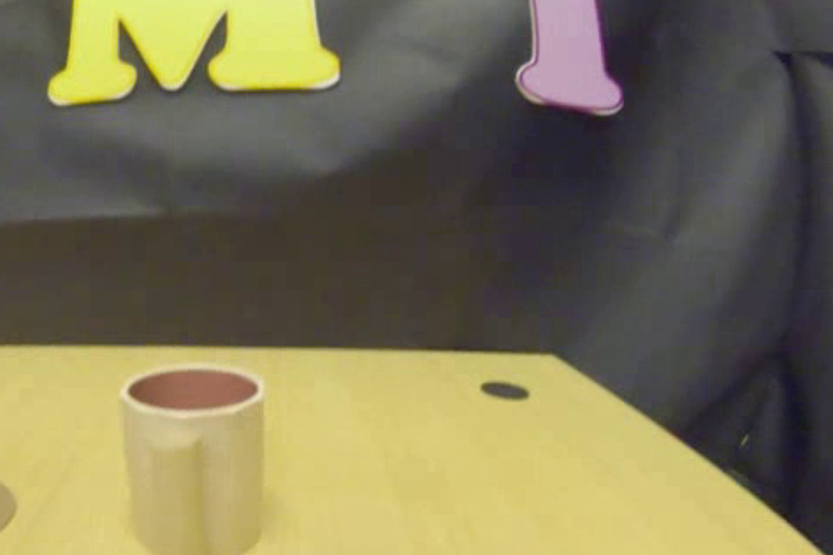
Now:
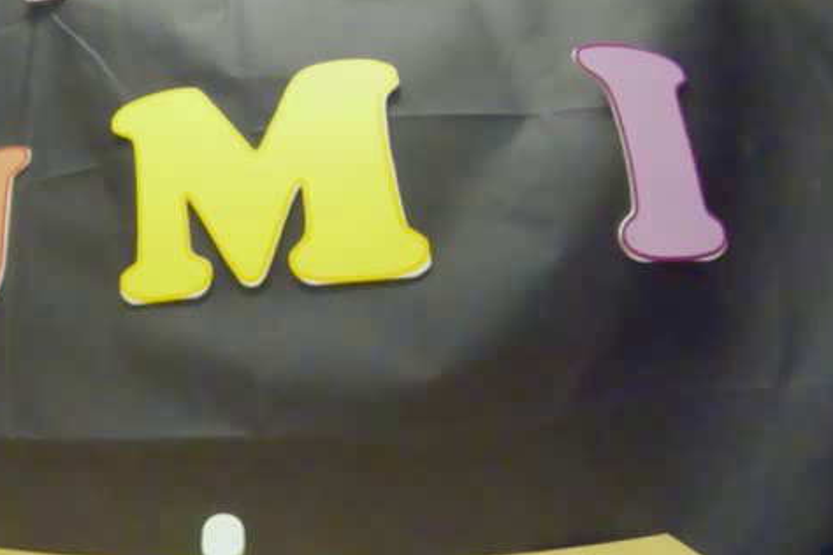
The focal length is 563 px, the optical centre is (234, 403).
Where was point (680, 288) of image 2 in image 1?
[575, 135]
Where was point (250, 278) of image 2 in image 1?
[171, 82]
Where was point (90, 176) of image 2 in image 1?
[29, 3]
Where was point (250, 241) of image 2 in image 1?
[174, 52]
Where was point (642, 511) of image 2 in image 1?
[528, 331]
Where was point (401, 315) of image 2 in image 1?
[308, 119]
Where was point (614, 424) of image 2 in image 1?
[500, 239]
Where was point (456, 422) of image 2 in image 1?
[350, 219]
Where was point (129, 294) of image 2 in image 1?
[56, 96]
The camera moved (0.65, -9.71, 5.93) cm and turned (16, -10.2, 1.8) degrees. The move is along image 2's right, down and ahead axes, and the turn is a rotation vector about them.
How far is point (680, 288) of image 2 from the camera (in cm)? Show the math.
Match in image 1: (575, 135)
Lens distortion: too large to triangulate
Depth ≈ 45.8 cm
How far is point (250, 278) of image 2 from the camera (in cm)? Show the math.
Match in image 1: (171, 82)
Lens distortion: too large to triangulate
Depth ≈ 61.4 cm
